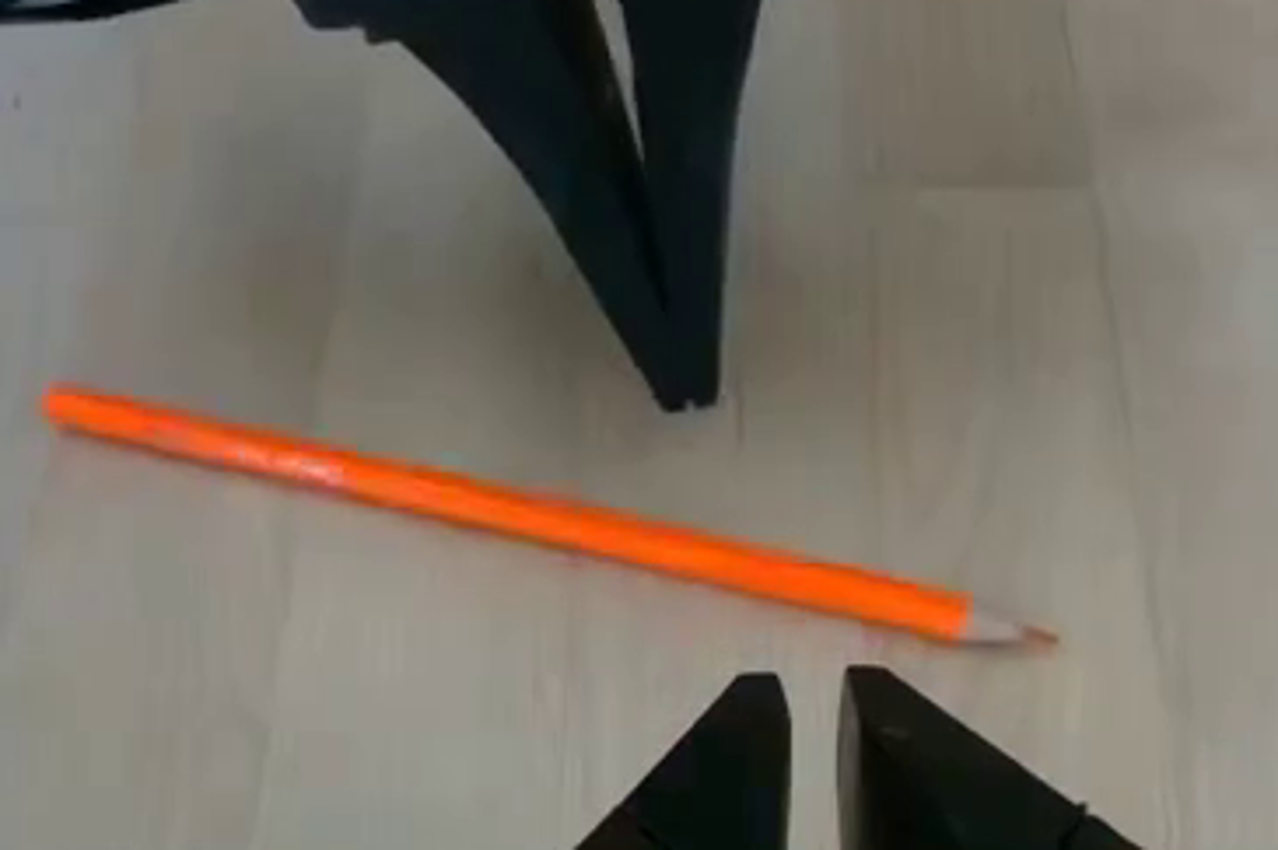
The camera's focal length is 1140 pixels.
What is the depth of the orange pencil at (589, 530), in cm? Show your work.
True size ~ 17.7 cm
Opposite edges: (46, 400), (1050, 641)
Size in pixels = sqrt((1050 - 46)**2 + (641 - 400)**2) = 1033 px
Distance = focal length * true size / size in pixels = 1140 * 17.7 / 1033 = 19.5 cm
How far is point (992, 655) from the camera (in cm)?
18.3
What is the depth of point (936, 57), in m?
0.232
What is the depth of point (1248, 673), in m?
0.182
